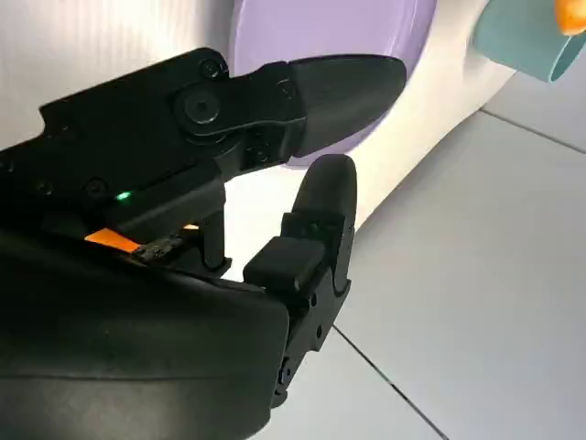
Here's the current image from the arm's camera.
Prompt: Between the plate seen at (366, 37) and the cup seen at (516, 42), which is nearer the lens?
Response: plate

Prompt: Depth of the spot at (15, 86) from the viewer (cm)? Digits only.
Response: 16.0

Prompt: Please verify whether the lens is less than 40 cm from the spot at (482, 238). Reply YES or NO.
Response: NO

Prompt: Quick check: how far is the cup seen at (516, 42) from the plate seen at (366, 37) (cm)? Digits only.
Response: 21.1

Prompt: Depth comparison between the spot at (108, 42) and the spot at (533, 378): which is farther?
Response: spot at (533, 378)

